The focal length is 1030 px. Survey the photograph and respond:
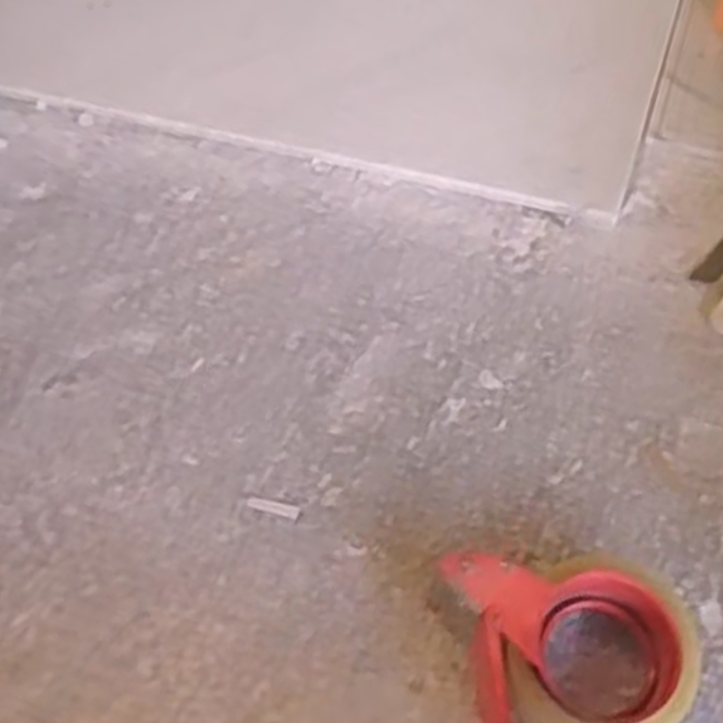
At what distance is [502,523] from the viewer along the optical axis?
0.644 metres

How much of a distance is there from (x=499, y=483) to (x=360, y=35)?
48.8 cm

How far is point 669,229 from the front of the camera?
75.8 cm

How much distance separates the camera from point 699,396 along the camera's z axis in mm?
677

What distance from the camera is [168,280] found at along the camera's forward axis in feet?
2.565

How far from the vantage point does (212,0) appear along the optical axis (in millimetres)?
987

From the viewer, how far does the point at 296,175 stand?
829 mm

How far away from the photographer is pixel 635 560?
0.620 metres

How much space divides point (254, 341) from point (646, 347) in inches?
10.84

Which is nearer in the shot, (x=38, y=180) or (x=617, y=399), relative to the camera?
(x=617, y=399)

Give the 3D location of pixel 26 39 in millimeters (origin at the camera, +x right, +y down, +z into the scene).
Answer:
(-313, -303, 972)

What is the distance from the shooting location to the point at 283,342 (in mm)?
738

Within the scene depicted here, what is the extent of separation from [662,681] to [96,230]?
528 mm

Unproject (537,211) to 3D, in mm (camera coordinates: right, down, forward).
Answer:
(136, -117, 783)

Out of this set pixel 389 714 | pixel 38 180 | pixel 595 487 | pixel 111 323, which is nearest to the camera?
pixel 389 714

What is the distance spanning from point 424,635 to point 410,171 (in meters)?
0.375

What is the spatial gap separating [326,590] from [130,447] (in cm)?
17.0

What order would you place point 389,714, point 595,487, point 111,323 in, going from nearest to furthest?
point 389,714 < point 595,487 < point 111,323

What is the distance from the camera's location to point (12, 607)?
2.151 ft

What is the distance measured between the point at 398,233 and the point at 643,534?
0.293m

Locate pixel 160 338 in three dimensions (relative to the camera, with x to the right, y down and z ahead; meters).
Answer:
(-0.143, -0.018, 0.753)

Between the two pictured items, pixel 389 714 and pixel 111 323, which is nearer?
pixel 389 714

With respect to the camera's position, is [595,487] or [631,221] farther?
[631,221]
